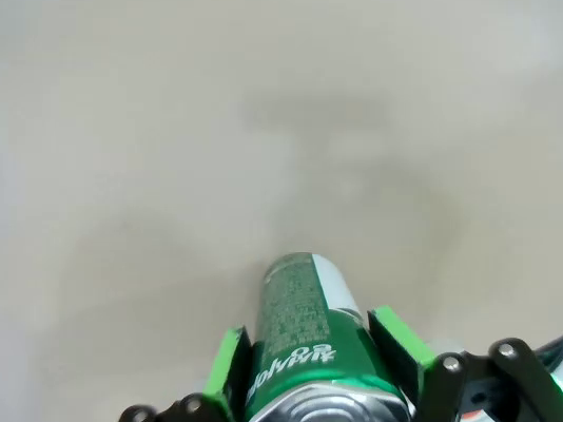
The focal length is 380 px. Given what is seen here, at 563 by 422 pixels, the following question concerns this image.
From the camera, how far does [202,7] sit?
197mm

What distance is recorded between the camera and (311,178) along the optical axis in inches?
8.62

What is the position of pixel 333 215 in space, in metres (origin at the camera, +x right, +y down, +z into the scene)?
(0.031, 0.003, 0.224)

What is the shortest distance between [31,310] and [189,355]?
12.2 cm

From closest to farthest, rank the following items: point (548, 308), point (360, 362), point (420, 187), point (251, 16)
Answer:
point (360, 362) → point (251, 16) → point (420, 187) → point (548, 308)

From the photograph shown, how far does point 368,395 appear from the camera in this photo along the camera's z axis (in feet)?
0.315

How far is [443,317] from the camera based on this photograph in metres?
0.240

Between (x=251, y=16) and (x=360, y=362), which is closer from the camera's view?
(x=360, y=362)

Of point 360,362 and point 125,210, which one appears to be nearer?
point 360,362

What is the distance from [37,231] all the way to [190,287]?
111mm

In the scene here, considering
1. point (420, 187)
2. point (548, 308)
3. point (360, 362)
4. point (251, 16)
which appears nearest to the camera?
point (360, 362)

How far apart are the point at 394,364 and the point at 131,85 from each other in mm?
197

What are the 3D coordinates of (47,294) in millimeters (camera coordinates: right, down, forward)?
(-162, 56, 225)

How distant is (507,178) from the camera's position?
0.224 metres

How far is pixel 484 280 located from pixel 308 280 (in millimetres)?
144

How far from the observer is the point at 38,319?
22.8cm

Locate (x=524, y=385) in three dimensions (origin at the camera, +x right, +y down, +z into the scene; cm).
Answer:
(6.7, 4.8, 8.3)

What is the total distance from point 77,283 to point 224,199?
0.115 metres

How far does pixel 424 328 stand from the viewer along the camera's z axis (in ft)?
0.791

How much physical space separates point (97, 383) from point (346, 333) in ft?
0.700

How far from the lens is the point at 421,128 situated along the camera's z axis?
21.6cm

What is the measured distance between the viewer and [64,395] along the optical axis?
241 millimetres

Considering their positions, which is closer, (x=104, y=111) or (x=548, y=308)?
(x=104, y=111)
